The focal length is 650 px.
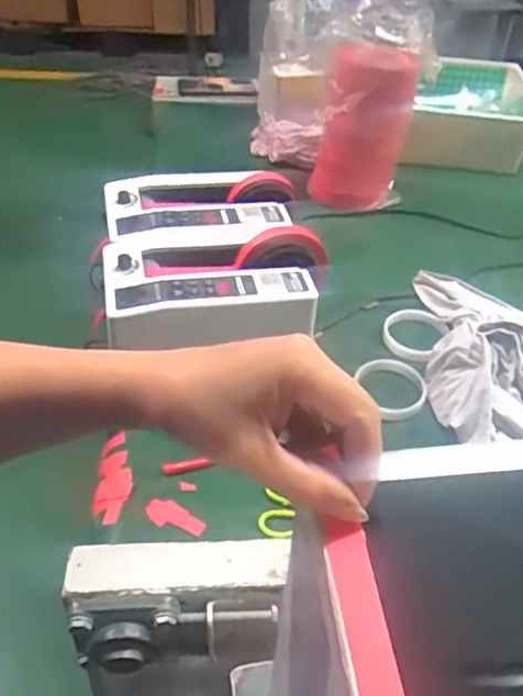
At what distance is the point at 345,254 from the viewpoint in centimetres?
117.3

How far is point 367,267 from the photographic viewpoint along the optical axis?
3.951 feet

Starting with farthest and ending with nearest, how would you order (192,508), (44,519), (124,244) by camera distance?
(44,519), (124,244), (192,508)

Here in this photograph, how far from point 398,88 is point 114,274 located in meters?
0.518

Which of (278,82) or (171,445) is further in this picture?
(278,82)

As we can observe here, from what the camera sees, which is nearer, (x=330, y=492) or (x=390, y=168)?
(x=330, y=492)

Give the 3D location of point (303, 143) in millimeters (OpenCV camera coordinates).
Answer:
(75, -363, 1140)

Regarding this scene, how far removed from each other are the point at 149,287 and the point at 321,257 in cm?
19.6

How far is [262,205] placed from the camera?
2.556 ft

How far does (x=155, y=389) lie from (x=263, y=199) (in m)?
0.561

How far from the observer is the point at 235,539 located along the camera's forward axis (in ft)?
1.994

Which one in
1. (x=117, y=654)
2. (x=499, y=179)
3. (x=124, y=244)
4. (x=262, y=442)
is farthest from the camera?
(x=499, y=179)

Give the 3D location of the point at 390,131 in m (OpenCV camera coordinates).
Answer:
(0.194, -0.326, 0.961)

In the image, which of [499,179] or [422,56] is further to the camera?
[499,179]

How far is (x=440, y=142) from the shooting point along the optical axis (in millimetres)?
1138

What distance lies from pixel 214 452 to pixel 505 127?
3.524ft

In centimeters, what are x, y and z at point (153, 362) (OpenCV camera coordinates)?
(-4.6, 0.6, 28.0)

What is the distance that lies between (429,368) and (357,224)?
1.409 feet

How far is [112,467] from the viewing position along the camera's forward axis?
26.39 inches

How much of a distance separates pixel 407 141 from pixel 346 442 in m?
0.974

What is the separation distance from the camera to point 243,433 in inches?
10.24

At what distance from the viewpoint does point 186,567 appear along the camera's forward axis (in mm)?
587

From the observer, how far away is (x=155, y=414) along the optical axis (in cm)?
27.8
